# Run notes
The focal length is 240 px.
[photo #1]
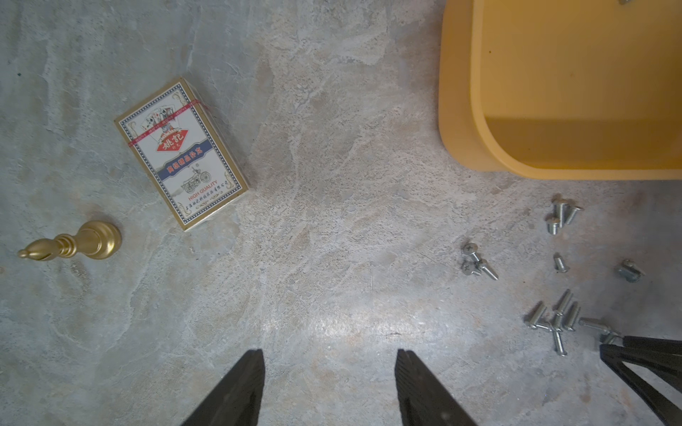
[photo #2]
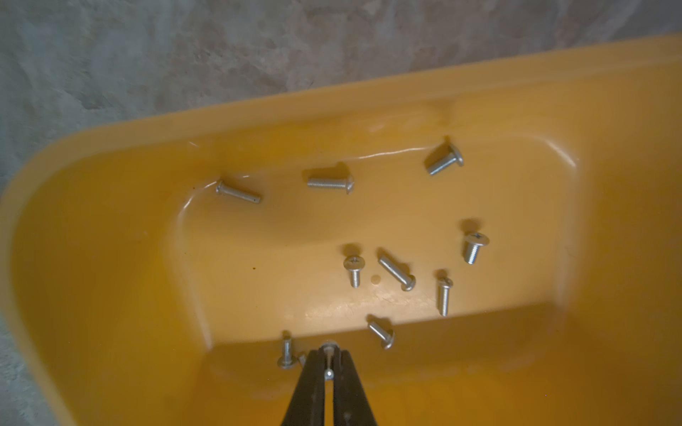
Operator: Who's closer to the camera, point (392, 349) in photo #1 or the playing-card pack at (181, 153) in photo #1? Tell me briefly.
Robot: The playing-card pack at (181, 153) in photo #1 is closer to the camera.
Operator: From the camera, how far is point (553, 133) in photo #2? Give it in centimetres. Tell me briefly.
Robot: Roughly 11.0 cm from the viewpoint.
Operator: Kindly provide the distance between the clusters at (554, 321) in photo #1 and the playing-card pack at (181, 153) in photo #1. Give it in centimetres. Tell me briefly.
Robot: 34.0 cm
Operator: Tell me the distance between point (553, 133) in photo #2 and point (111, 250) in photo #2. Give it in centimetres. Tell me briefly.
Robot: It comes to 20.0 cm.
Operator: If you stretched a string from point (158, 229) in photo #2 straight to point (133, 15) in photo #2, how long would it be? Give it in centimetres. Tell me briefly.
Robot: 8.8 cm
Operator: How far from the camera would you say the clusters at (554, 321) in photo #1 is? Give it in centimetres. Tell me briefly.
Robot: I'd estimate 21.7 cm.
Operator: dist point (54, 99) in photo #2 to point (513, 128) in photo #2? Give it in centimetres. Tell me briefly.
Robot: roughly 21.3 cm
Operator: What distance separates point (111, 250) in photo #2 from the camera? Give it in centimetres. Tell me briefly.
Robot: The depth is 9.8 cm.
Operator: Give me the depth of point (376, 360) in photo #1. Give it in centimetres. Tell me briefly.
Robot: The depth is 21.4 cm.
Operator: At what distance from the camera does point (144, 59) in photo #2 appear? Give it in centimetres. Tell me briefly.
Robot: About 10.7 cm.
